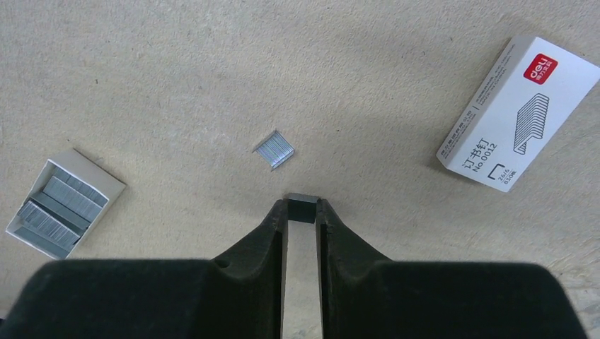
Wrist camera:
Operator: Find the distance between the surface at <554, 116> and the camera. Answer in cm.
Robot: 11.4
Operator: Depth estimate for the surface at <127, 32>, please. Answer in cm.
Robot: 11.9
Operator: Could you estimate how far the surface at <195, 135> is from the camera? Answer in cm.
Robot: 13.8
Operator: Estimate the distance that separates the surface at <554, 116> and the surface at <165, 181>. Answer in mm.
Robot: 167
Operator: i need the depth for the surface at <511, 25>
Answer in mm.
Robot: 115
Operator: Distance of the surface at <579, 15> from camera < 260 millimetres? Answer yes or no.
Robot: Yes.
